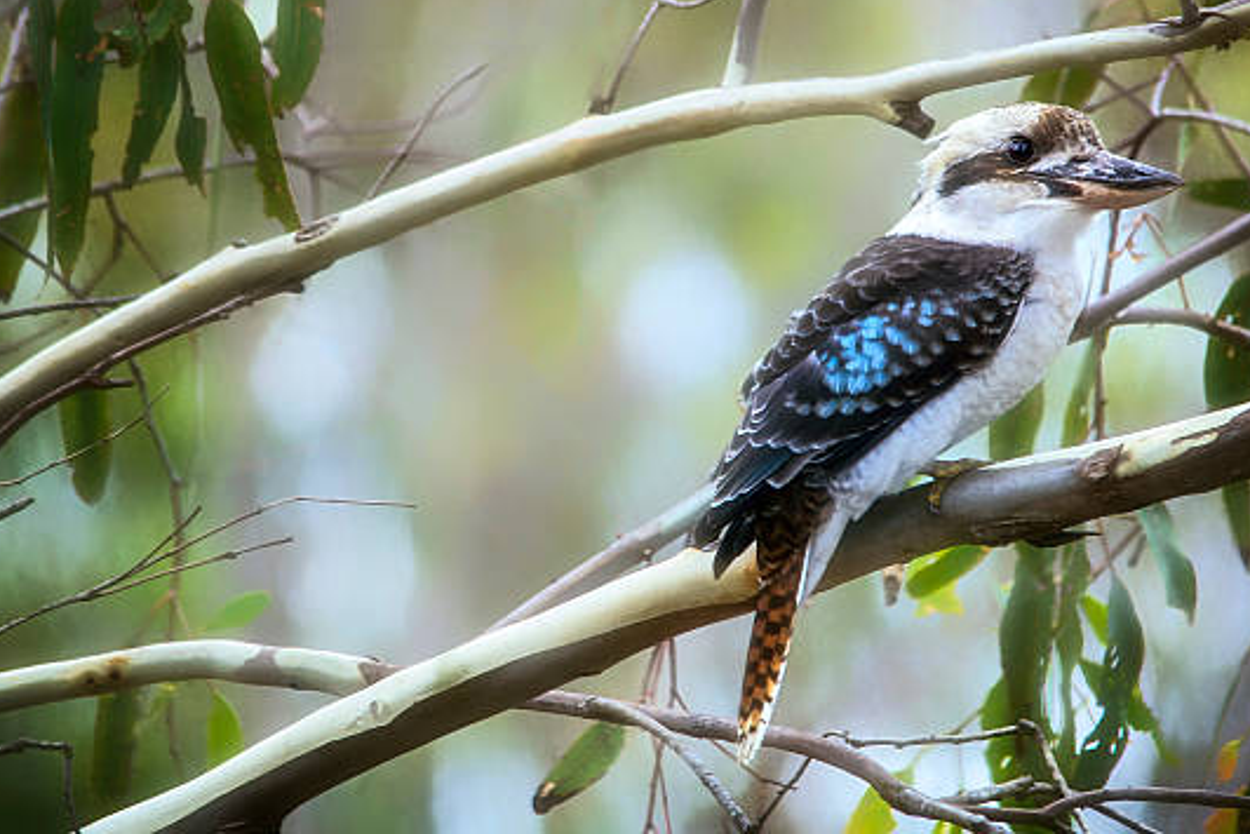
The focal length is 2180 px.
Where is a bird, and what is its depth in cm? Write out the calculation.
Pixel: (908, 353)
Opposite edges: (738, 757), (1086, 118)
Size in the image = sqrt((1086 - 738)^2 + (757 - 118)^2) = 728 px
Real size ≈ 38.1 cm
Depth = focal length * real size / size in the image = 2180 * 38.1 / 728 = 114.1 cm
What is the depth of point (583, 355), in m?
1.236
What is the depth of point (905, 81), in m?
1.201
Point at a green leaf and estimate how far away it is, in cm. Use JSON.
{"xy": [74, 118], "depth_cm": 121.4}
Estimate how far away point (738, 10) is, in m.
1.227
